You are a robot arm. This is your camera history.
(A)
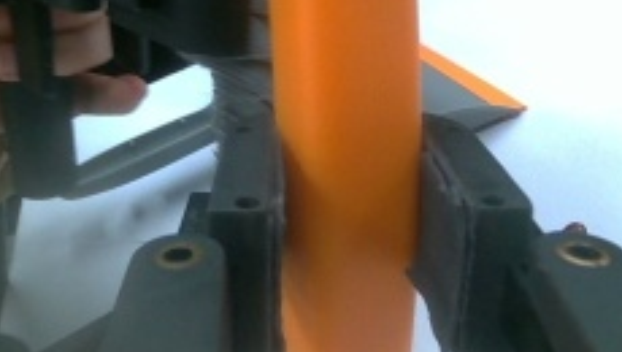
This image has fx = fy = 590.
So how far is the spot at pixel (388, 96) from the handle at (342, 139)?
9 mm
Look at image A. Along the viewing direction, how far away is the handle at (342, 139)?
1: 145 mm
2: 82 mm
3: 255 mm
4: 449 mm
2
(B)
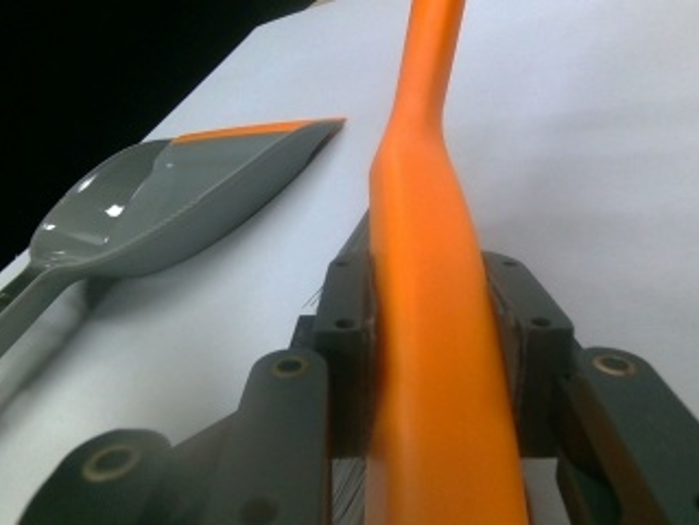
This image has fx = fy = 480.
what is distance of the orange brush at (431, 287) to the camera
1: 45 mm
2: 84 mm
2
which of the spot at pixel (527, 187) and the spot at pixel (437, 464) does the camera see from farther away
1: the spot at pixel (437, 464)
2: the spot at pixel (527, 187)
2
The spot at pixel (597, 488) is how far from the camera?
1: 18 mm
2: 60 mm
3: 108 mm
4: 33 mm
2
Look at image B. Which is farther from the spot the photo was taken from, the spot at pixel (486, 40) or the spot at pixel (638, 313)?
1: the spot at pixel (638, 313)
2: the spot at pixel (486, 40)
2
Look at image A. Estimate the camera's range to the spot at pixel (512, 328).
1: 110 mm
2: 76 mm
2
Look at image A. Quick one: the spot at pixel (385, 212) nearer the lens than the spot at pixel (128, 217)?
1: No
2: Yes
2
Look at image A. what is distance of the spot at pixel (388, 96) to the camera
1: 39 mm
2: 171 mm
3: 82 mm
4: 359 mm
3
